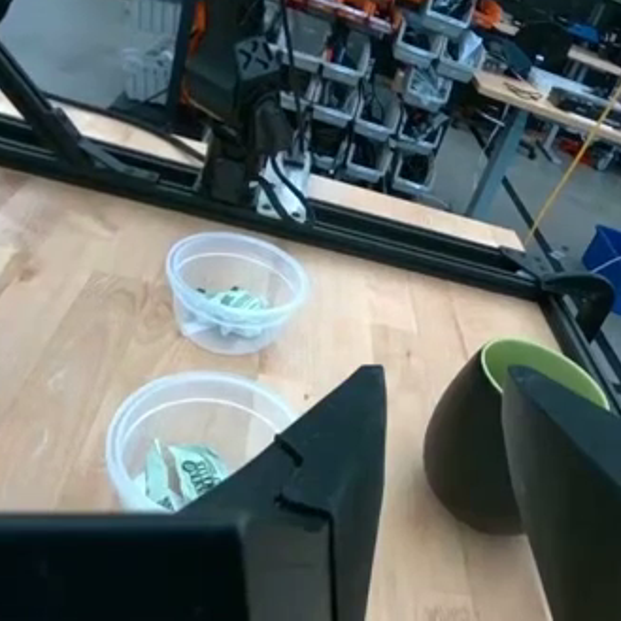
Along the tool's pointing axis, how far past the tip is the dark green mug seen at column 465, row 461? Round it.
21 cm
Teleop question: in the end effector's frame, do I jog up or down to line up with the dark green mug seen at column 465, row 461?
Down
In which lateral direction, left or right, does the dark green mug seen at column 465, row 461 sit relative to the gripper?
Right
